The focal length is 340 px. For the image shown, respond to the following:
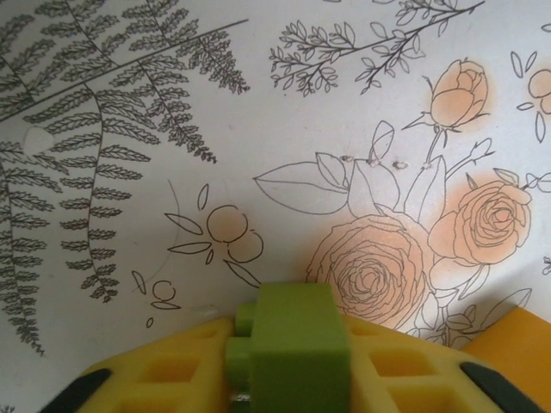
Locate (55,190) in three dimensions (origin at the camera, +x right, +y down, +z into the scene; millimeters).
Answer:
(-54, -4, 80)

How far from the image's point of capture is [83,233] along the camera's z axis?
0.273ft

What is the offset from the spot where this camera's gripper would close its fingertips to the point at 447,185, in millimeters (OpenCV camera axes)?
(47, -41, 2)

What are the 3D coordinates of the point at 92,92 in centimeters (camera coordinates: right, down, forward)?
(-4.4, -2.7, 7.8)

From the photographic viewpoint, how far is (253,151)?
86 mm

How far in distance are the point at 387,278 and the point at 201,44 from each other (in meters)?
0.081

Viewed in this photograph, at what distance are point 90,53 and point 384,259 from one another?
0.301ft

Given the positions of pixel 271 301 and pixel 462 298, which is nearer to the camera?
pixel 271 301

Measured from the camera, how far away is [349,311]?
9.8 centimetres

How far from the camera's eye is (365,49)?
86mm

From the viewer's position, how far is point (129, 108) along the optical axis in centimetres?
8.0

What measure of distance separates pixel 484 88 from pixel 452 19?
0.81 inches

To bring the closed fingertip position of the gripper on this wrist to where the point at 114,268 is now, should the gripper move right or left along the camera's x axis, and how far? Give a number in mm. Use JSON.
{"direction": "left", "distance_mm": 44}

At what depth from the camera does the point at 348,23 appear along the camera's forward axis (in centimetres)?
8.4

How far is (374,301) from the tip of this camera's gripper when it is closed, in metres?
0.028

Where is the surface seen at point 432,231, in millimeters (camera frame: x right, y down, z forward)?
(45, 7, 98)

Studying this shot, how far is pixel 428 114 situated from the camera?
9.1cm

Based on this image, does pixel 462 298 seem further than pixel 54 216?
Yes

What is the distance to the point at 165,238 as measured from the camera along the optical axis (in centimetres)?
8.7

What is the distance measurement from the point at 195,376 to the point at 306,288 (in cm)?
3.7

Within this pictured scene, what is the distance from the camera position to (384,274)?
9.8cm

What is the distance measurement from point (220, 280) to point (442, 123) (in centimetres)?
7.5

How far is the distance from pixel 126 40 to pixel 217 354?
0.073m
